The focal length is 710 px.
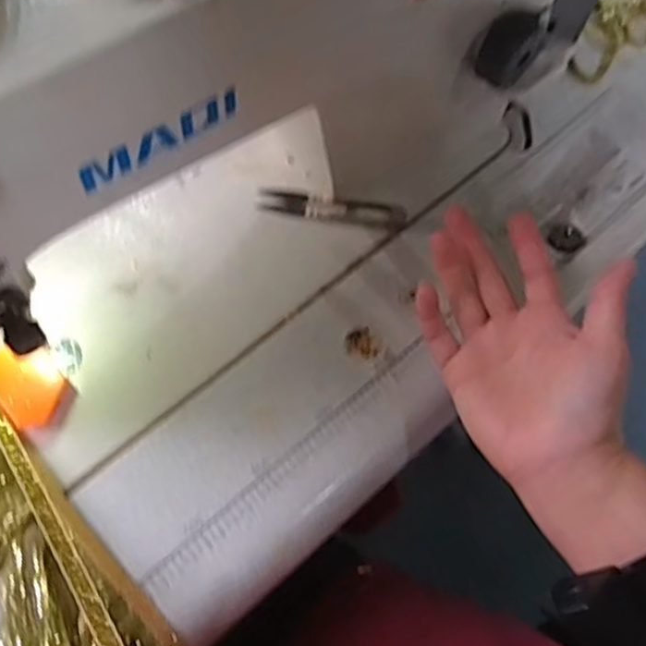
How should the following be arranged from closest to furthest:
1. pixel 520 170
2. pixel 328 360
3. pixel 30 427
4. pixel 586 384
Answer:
pixel 586 384
pixel 30 427
pixel 328 360
pixel 520 170

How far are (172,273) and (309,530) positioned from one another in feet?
0.617

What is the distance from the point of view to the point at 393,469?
0.428 meters

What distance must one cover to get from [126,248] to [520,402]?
0.877 ft

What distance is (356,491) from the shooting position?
42.1 cm

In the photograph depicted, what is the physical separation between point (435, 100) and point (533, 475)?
0.234 meters

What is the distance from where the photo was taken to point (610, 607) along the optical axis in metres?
0.334

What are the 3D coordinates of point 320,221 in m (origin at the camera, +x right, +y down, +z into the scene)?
(-0.002, -0.069, 0.488)

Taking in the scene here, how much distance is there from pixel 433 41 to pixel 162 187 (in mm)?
202

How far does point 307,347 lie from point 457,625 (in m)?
0.220

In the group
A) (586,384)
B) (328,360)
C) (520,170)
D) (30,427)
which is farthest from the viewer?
(520,170)

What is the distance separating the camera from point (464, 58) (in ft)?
1.414

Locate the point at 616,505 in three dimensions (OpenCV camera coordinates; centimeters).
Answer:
(14.7, 9.2, 36.2)

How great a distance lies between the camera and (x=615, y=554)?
1.176 ft

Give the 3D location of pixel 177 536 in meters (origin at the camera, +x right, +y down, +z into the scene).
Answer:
(-0.081, 0.119, 0.388)

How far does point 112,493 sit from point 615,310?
289mm

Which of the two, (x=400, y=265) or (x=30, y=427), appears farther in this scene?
(x=400, y=265)

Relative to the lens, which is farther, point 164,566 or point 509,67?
point 509,67

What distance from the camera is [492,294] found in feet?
1.400

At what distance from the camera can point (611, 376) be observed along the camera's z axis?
36.6cm

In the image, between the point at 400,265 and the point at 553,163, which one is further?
the point at 553,163

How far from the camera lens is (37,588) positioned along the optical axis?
0.363 metres

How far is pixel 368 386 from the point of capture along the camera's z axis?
0.438 m
